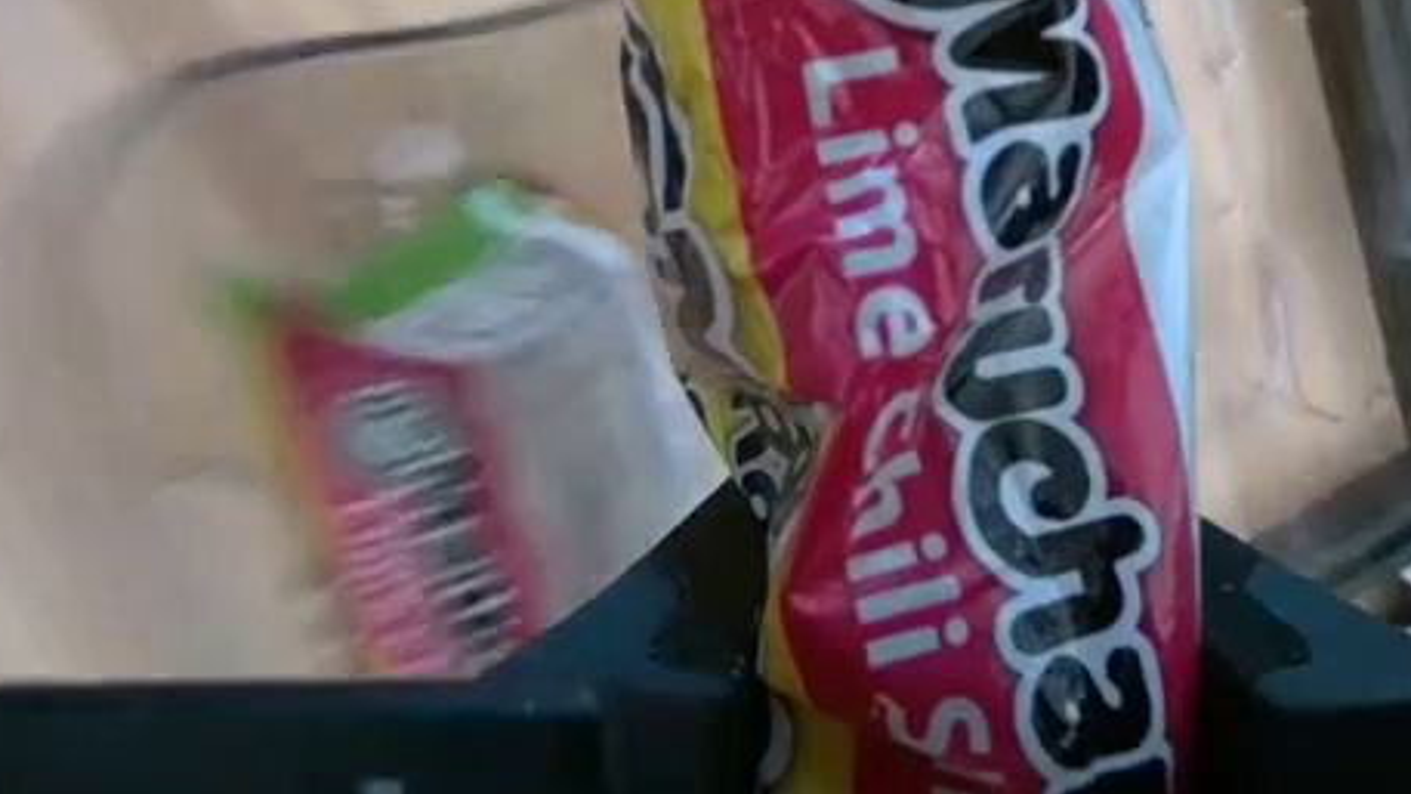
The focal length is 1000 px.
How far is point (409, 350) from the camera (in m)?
0.230
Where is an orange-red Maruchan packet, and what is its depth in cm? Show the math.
Position in the image: (909, 125)
Edges: (670, 297), (1188, 277)
Size in pixels = sqrt((1188 - 670)^2 + (297 - 277)^2) = 518 px
Real size: about 3.7 cm
Distance from the camera = focal length * real size / size in pixels = 1000 * 3.7 / 518 = 7.1 cm
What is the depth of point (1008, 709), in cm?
6.1
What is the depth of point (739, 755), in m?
0.062
